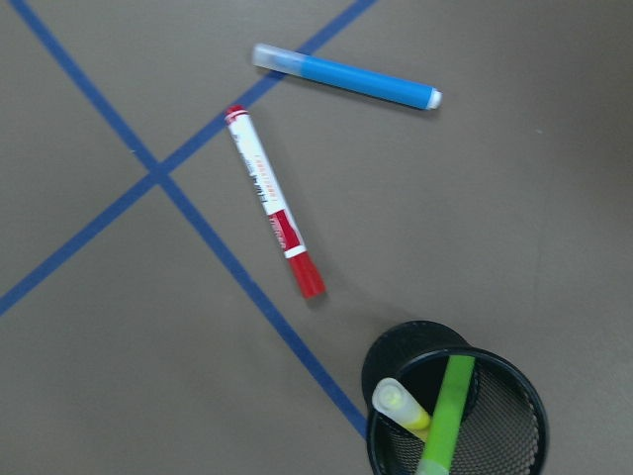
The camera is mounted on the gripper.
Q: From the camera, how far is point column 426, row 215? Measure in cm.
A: 32.5 centimeters from the camera.
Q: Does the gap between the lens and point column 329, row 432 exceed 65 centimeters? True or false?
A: False
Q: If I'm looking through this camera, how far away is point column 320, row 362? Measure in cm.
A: Around 32.5 centimeters.
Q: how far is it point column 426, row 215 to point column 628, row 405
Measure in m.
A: Approximately 0.193 meters.
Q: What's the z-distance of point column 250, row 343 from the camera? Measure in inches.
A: Approximately 12.9 inches.
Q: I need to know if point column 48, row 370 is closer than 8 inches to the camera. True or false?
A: False
